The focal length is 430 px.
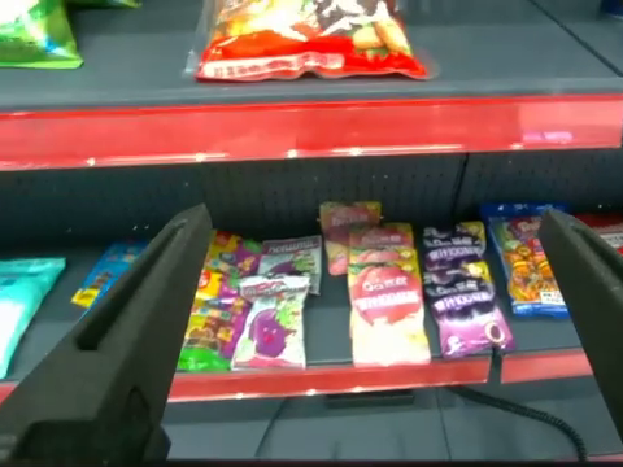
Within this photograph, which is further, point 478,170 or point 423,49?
point 478,170

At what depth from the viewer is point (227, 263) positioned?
0.74m

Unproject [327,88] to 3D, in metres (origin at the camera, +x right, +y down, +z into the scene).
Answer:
(0.012, -0.107, 0.321)

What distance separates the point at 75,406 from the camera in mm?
69

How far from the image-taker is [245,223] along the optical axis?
0.80 metres

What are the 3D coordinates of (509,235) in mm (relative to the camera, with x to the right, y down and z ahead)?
(340, 4, 712)

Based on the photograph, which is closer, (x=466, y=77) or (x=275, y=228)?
(x=466, y=77)

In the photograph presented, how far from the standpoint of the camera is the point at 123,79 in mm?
347

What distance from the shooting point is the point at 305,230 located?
80.9 centimetres

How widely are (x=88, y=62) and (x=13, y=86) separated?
0.06 m

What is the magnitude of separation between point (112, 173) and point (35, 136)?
1.403ft

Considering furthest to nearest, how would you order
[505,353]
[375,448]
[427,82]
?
[375,448], [505,353], [427,82]

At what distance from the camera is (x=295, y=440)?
905 mm

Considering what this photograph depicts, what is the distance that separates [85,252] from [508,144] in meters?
0.73

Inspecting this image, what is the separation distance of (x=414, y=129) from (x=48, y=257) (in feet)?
2.38

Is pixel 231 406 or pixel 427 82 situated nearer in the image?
pixel 427 82

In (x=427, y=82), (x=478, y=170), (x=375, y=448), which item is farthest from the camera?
(x=375, y=448)

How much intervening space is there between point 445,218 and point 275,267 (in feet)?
1.08

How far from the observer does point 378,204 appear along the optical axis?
777 mm

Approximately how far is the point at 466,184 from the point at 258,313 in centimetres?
42.2

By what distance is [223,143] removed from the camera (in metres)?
0.32

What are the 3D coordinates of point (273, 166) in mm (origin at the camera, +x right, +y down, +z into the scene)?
(-63, -112, 732)

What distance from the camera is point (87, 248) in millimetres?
802
